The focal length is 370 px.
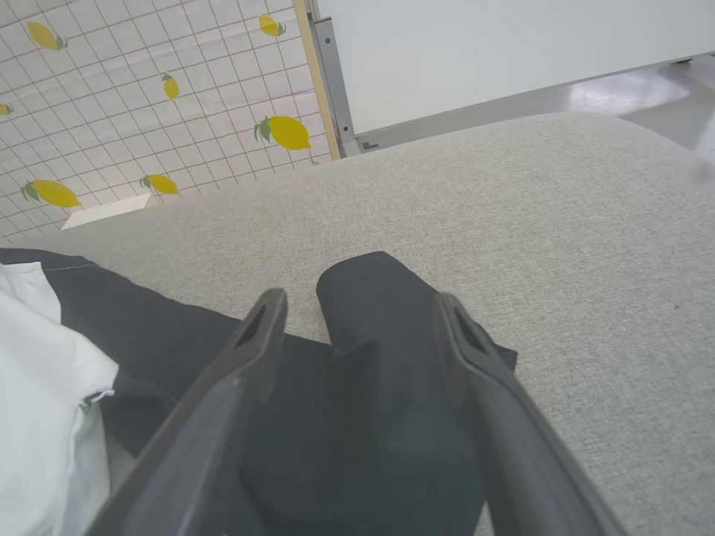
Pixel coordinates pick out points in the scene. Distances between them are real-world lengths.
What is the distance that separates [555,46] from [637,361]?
3.295 ft

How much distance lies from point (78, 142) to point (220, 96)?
0.330 meters

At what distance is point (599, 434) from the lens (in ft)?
0.527

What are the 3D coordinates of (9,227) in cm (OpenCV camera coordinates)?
(-86.7, -10.1, 85.6)

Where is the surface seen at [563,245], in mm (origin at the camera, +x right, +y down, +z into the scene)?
(133, -15, 240)

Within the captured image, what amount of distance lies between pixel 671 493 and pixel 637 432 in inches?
0.96

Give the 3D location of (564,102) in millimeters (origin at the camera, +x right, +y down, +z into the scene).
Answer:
(578, -462, 1023)

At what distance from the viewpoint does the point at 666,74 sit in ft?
3.537

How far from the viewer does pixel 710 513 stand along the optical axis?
0.137 meters

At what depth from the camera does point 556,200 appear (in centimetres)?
27.2

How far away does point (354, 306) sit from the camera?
214 mm

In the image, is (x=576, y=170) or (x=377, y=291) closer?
(x=377, y=291)

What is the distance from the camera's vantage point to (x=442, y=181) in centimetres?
31.2

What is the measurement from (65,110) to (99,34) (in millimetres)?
178

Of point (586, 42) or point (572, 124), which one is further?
point (586, 42)

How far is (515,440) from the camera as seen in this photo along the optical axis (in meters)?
0.065

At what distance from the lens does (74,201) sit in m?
0.838

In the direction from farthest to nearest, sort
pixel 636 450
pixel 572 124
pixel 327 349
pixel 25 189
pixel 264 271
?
pixel 25 189, pixel 572 124, pixel 264 271, pixel 327 349, pixel 636 450

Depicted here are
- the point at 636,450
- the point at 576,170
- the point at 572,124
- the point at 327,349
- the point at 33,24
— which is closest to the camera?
the point at 636,450

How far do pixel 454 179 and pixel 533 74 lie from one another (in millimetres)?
852

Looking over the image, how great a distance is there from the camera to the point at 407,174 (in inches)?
12.96

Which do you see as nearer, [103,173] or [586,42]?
[103,173]

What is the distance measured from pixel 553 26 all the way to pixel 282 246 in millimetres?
976
